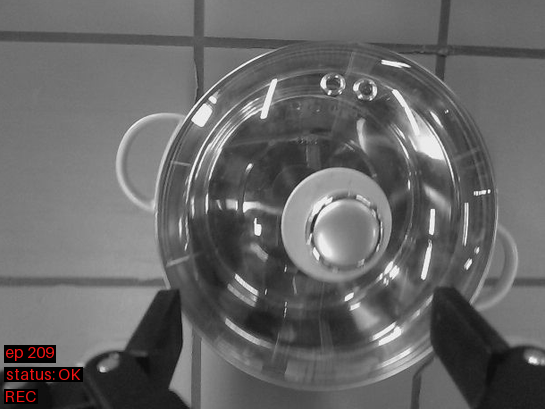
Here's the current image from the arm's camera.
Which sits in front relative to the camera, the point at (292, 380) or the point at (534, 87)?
the point at (292, 380)
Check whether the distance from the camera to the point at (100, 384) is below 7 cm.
no
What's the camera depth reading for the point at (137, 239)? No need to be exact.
43 cm
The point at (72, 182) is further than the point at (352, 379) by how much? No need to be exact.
12 cm
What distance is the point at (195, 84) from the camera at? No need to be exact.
41 cm
